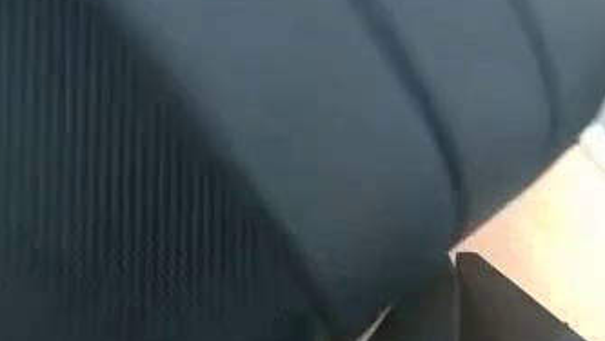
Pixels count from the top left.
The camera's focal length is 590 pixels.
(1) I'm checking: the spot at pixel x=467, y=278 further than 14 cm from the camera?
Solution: no
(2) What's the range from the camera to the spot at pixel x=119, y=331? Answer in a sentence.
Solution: The spot at pixel x=119, y=331 sits about 10.5 cm away.
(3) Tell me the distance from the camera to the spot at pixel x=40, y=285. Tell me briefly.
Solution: Roughly 10.2 cm from the viewpoint.
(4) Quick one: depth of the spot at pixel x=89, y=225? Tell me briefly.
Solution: Somewhere near 9.9 cm.
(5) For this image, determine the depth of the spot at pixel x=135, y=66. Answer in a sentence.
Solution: The camera is 9.1 cm from the spot at pixel x=135, y=66.
